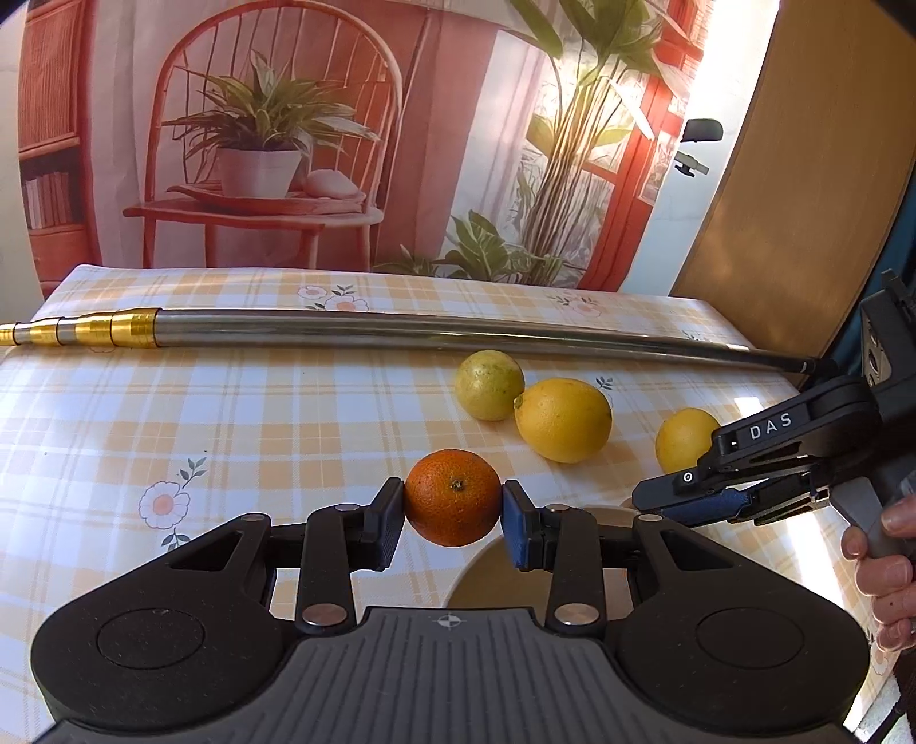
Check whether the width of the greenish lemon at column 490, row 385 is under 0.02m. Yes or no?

No.

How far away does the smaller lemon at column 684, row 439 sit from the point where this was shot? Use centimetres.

26.1cm.

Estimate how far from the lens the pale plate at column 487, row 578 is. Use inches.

7.2in.

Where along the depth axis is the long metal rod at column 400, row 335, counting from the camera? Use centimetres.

31.8cm.

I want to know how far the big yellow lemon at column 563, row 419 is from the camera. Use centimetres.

25.1cm.

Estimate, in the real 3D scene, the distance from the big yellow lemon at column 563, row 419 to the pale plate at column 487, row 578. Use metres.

0.109m.

